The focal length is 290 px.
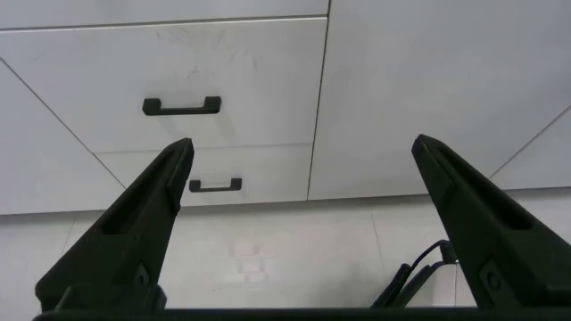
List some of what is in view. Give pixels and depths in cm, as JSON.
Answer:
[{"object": "drawer fronts", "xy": [178, 80], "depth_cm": 37.0}]

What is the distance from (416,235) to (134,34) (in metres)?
0.709

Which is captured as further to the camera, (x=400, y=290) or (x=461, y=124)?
(x=400, y=290)

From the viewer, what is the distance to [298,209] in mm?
758

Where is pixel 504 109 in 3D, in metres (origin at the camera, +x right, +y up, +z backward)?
(0.344, 0.083, -0.443)

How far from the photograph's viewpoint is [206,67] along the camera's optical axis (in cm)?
35.5

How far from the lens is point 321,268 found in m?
0.672

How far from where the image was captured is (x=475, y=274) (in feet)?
0.296

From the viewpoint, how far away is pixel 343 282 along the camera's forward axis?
0.655 meters

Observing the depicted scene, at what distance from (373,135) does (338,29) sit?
0.201m

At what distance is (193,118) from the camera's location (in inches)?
16.79

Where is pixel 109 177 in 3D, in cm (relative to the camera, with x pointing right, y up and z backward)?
(-32.7, -2.8, -55.1)

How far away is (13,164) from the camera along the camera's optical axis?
0.507 metres

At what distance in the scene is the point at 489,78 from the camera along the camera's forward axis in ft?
1.279

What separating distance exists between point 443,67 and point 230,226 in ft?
1.871

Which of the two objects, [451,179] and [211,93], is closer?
[451,179]

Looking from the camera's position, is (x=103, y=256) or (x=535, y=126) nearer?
(x=103, y=256)

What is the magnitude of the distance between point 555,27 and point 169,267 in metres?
0.790
